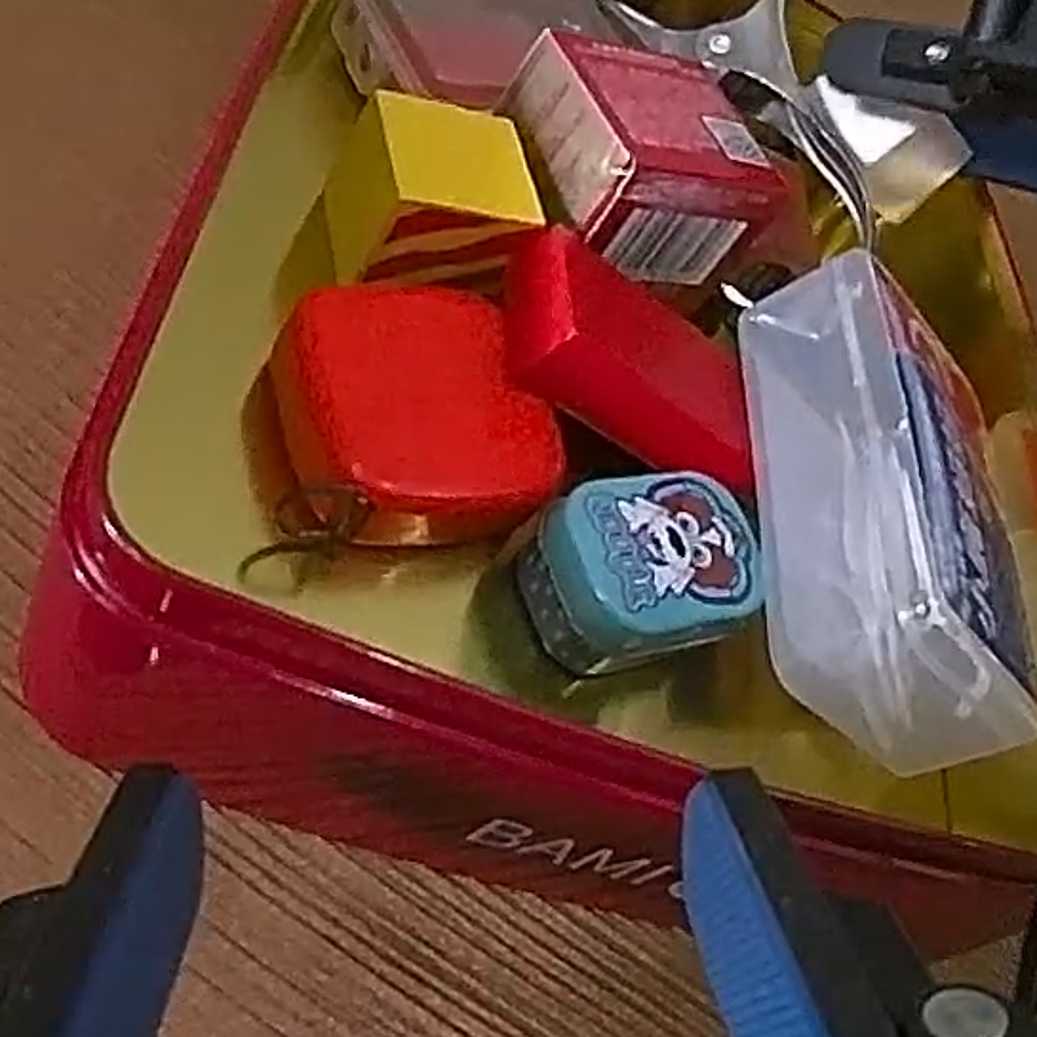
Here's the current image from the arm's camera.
Operator: Toward the red box at x=156, y=651: must the red block at x=590, y=341 shift left or right in the frame?
[A] left
[B] right
Robot: A
Operator: Is the yellow block at x=432, y=187 narrow enough to go between the gripper's fingers at their full opening of 3 centimeters?
[A] Yes
[B] No
Robot: B
Operator: The location of the yellow block at x=432, y=187: how do I move the red block at x=590, y=341 there, using the camera's left/right, up/down and forward/back?
[A] left: 2.8 centimeters, then up: 2.9 centimeters, then forward: 0.5 centimeters
[B] left: 2.8 centimeters, then down: 2.9 centimeters, then forward: 0.5 centimeters
[C] right: 2.8 centimeters, then down: 2.9 centimeters, then forward: 0.5 centimeters
[D] right: 2.8 centimeters, then up: 2.9 centimeters, then forward: 0.5 centimeters
Robot: A
